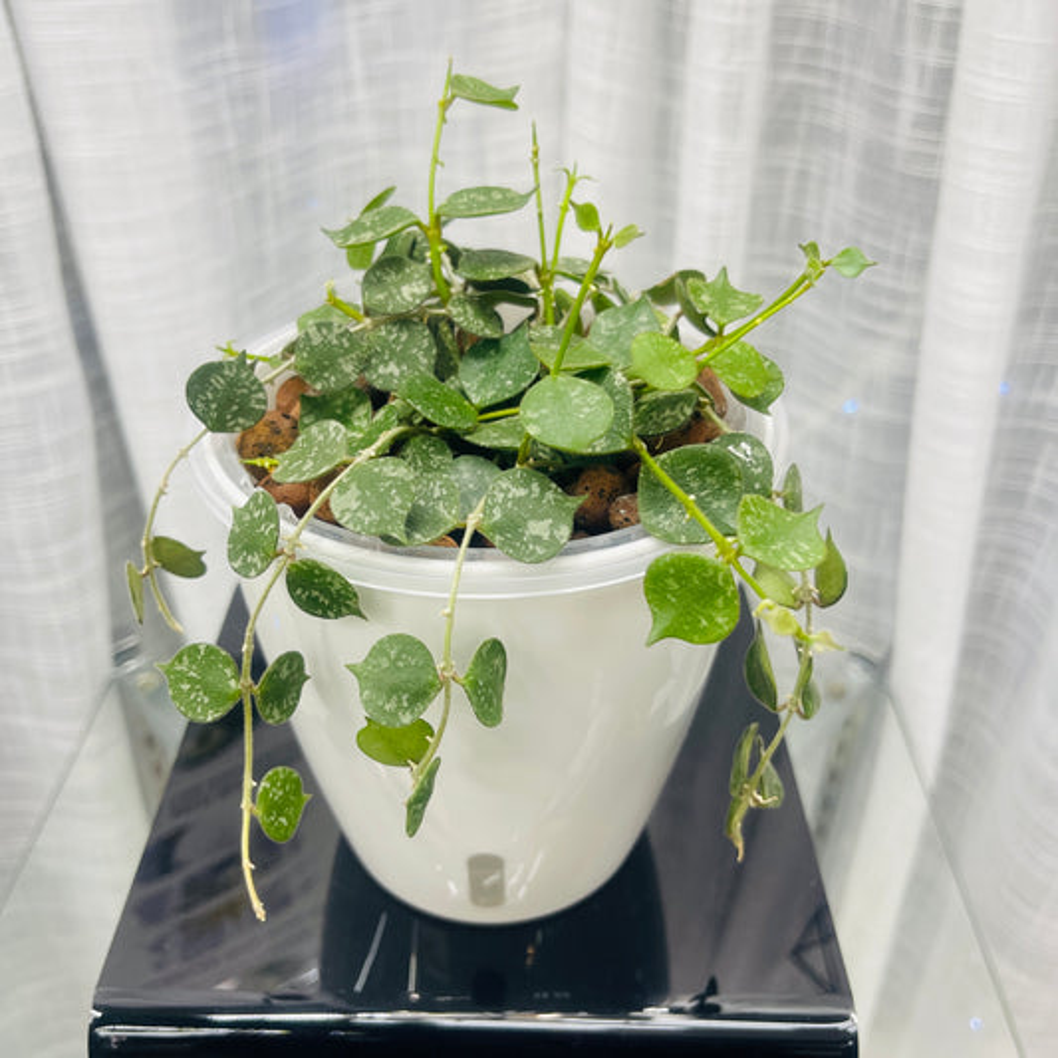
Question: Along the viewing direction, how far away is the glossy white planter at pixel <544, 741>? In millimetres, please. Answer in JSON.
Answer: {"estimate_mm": 381}

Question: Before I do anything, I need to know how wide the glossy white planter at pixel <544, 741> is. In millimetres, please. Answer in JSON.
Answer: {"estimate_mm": 138}

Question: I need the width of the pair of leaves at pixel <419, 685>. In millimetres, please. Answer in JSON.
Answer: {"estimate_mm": 31}

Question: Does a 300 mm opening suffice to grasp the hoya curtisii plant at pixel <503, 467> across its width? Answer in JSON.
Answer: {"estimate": true}

